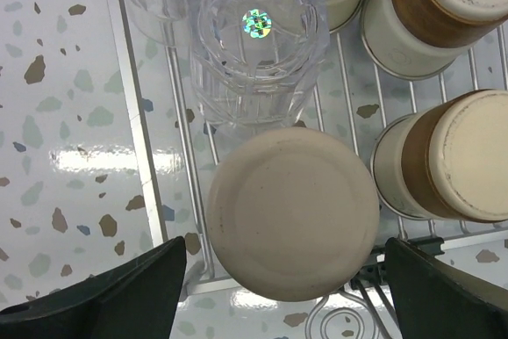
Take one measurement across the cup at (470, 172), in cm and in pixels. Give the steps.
Physical size ≈ 6.4 cm
Opposite edges: (445, 104), (489, 222)
Size in pixels = √((489 − 445)² + (222 − 104)²) = 126 px
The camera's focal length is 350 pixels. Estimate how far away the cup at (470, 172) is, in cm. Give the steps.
Depth = focal length × physical size ÷ size in pixels = 350 × 6.4 ÷ 126 = 17.8 cm
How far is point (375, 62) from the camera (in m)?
0.243
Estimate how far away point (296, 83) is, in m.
0.157
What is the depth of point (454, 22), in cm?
17.2
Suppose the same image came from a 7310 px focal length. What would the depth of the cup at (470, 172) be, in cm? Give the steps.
Depth = focal length × physical size ÷ size in pixels = 7310 × 6.4 ÷ 126 = 371.3 cm
